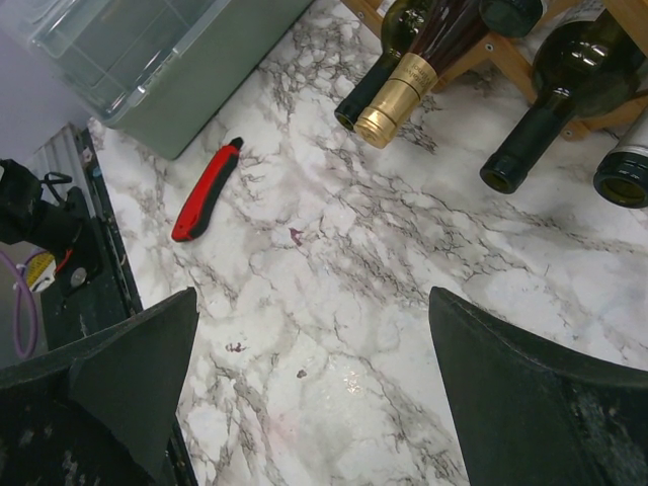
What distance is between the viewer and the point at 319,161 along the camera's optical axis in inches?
18.43

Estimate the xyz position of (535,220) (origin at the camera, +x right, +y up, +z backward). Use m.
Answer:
(0.181, 0.022, -0.343)

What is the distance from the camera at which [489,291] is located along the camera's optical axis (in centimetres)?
33.5

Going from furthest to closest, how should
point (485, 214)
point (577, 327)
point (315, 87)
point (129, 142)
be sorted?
1. point (129, 142)
2. point (315, 87)
3. point (485, 214)
4. point (577, 327)

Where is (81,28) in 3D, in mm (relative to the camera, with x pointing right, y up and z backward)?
(-264, 233, -421)

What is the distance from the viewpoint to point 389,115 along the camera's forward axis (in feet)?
0.890

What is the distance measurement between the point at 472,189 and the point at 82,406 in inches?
14.27

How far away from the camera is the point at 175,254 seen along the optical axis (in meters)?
0.502

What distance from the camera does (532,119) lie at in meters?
0.281

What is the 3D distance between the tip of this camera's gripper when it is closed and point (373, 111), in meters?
0.172

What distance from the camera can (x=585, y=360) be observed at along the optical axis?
3.08 inches

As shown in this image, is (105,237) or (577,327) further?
(105,237)

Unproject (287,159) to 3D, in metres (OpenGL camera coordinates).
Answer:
(-0.049, 0.106, -0.489)

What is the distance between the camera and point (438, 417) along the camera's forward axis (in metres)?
0.311

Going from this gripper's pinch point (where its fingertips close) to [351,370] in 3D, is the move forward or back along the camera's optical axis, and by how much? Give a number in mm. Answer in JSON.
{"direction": "forward", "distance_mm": 206}

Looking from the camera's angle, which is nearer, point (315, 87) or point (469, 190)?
point (469, 190)

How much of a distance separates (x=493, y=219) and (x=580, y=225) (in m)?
0.068

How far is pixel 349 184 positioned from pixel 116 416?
0.368m

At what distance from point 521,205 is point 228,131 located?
395 mm

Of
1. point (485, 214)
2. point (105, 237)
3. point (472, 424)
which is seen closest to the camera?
point (472, 424)

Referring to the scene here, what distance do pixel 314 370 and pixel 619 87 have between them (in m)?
0.326

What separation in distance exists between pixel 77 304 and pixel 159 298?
0.479ft

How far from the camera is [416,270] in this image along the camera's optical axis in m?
0.367

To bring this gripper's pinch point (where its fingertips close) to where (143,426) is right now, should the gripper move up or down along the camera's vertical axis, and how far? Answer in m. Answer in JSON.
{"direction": "down", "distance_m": 0.029}

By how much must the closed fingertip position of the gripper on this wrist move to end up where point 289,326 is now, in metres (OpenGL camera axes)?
(-0.032, -0.061, -0.248)

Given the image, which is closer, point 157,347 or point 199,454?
point 157,347

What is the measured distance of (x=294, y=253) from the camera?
429 mm
